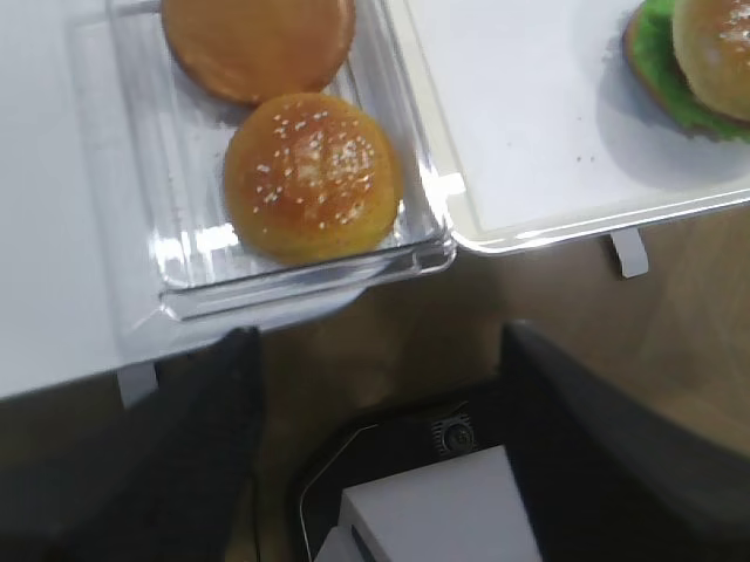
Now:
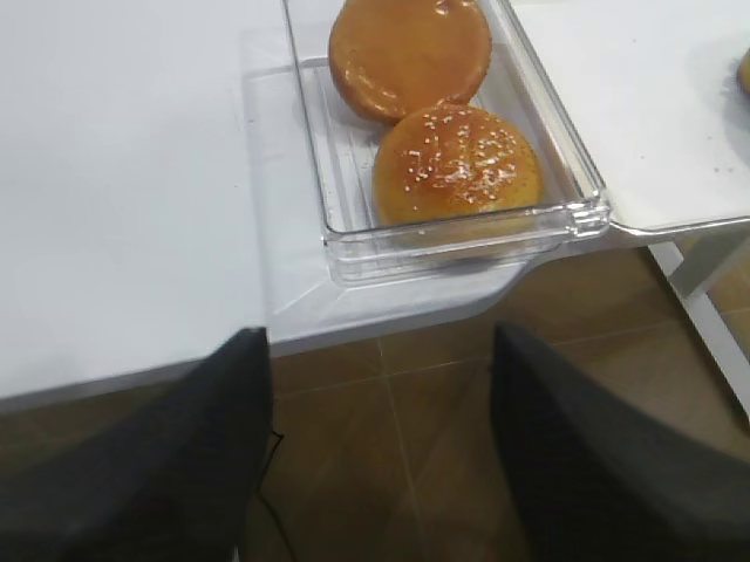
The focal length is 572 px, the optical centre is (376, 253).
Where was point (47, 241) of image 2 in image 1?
out of view
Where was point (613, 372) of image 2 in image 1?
hidden
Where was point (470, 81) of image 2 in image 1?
[331, 60]
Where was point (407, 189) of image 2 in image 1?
[255, 210]
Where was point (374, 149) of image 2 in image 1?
[225, 136]
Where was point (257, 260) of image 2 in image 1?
[98, 275]
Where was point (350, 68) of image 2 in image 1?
[190, 45]
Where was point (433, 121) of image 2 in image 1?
[283, 126]
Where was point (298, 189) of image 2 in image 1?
[141, 184]
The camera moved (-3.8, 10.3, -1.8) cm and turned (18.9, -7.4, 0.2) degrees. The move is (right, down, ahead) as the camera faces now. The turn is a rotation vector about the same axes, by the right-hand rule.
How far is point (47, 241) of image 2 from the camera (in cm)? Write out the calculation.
In image 1: out of view, so can't triangulate
Depth ~ 30.6 cm
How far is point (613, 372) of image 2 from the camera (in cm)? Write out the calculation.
In image 1: hidden, so can't triangulate
Depth ~ 116.9 cm
